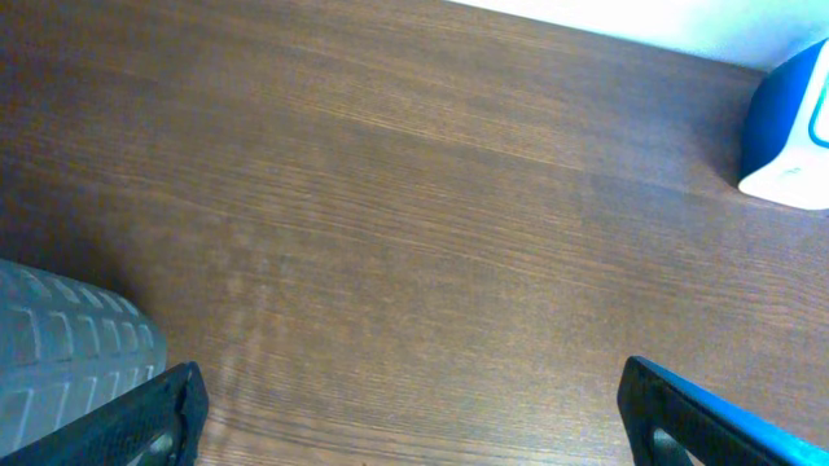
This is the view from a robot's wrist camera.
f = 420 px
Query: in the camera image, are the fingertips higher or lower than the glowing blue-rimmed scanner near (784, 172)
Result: In the camera image, the fingertips appear lower than the glowing blue-rimmed scanner near (784, 172).
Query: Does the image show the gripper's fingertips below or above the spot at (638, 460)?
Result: The gripper's fingertips appear above the spot at (638, 460) in the image.
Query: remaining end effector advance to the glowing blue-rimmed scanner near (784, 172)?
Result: Around 10.7 inches to go.
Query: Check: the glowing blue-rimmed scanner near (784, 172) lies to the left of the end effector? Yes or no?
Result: no
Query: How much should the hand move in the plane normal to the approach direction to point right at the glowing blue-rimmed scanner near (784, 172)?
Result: Shift 12.4 inches right and 1.5 inches down.
